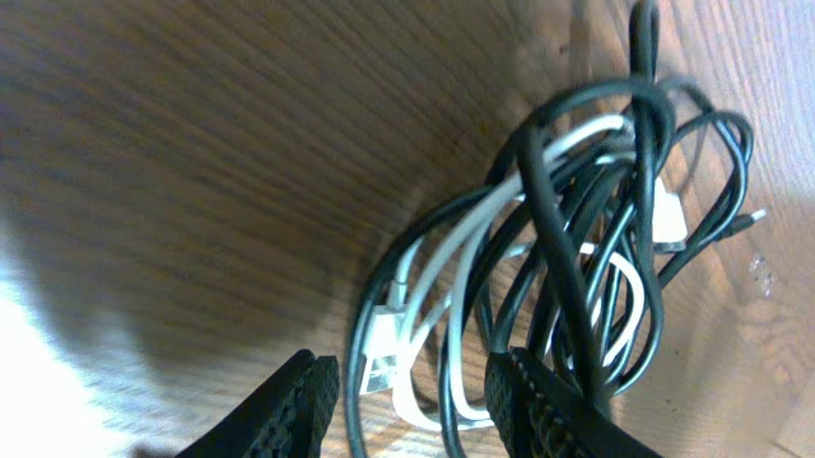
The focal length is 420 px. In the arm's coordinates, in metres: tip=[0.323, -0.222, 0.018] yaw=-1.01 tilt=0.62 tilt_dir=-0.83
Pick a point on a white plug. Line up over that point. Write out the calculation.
White plug: pixel (380, 369)
Spot straight below the gripper: (359, 328)
Error right in the image: about 0.006 m
Error up in the image: about -0.015 m
Image right, in the arm's axes = (cos(yaw), sin(yaw)) = (cos(-1.01), sin(-1.01)) = (0.532, -0.847)
Image up, in the arm's axes = (-sin(yaw), cos(yaw)) = (0.847, 0.532)
Move = error right * image right + error up * image up = 0.006 * (0.532, -0.847) + (-0.015) * (0.847, 0.532) = (-0.010, -0.013) m
New position = tip + move = (0.323, -0.222) + (-0.010, -0.013) = (0.313, -0.235) m
Length of the move = sqrt((-0.010)^2 + (-0.013)^2) = 0.016 m
Lined up to begin with (within 0.02 m)? 0.016 < 0.02, so yes
